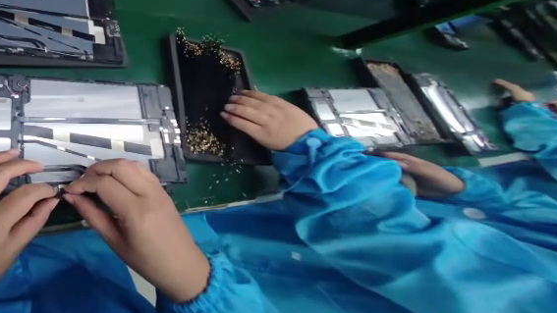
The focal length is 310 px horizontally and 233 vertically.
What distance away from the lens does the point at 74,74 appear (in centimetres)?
32.3

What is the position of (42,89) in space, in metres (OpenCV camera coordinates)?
(-0.196, -0.069, 0.250)

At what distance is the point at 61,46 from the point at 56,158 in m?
0.192

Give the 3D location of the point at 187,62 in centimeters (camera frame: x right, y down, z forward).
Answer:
(-9.4, -16.8, 46.7)

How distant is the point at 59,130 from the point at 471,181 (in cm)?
72.4

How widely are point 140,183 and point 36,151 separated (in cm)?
10.0

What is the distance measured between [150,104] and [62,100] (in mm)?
110

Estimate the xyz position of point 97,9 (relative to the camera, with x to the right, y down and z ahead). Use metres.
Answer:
(-0.195, -0.255, 0.355)

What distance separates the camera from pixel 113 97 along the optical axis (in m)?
0.319

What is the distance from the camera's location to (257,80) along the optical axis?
62.3cm

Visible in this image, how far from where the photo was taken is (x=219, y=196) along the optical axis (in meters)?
0.471

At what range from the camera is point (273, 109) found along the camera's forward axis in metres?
0.481

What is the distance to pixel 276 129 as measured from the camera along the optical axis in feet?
1.593

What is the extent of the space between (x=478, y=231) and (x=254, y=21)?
0.490 meters

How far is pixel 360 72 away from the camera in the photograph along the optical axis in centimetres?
88.8

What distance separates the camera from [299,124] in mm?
499

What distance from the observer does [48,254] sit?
1.244 feet

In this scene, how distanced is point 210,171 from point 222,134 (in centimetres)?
7.6
